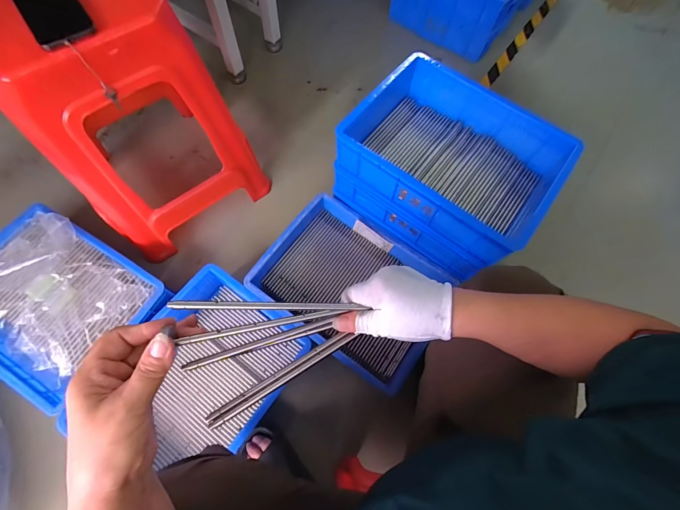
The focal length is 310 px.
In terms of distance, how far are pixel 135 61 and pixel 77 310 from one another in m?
0.50

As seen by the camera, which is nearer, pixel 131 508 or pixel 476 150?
pixel 131 508

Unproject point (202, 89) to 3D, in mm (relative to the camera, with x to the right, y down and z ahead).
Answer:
(-257, -308, 579)

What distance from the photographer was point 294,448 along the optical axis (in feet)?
2.19

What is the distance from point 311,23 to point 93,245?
1004 mm

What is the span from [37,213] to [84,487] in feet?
2.48

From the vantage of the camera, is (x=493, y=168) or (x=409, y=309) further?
(x=493, y=168)

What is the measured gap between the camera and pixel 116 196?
607mm

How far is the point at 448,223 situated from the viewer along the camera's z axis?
23.39 inches

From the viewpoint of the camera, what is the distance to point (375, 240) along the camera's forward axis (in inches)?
30.06

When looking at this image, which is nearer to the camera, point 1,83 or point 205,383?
point 1,83

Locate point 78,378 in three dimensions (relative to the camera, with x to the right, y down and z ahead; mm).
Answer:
(-196, 93, 233)

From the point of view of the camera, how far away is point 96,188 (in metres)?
0.58

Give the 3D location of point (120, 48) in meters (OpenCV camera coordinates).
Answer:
(-0.321, -0.302, 0.455)

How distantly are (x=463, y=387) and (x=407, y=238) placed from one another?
38.7 centimetres

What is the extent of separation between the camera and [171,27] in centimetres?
48.8

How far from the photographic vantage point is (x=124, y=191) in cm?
60.5

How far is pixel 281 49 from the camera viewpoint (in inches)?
41.79

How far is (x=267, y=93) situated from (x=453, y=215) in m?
0.75

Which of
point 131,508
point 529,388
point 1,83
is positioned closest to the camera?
point 131,508

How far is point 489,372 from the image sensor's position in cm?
36.9

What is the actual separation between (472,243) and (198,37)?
1.02 metres

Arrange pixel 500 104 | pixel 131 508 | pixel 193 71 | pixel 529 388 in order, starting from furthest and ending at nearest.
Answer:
pixel 500 104, pixel 193 71, pixel 529 388, pixel 131 508
